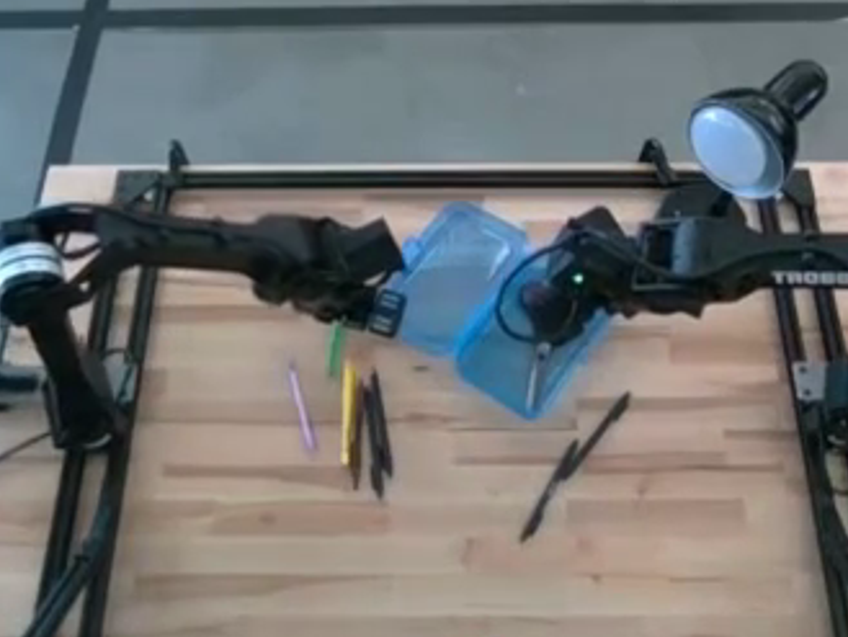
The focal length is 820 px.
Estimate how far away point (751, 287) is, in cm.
73.3
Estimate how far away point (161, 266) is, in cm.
75.8
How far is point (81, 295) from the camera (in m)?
0.71
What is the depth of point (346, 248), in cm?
89.2
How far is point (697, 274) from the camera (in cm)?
72.2
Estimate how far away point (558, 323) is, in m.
0.88
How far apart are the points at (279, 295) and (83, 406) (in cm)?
24.9
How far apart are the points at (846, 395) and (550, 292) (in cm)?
34.3
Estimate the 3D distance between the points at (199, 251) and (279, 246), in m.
0.09
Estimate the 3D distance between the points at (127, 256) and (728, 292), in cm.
53.1
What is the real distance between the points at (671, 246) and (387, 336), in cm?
38.1
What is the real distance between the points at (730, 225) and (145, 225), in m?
0.53
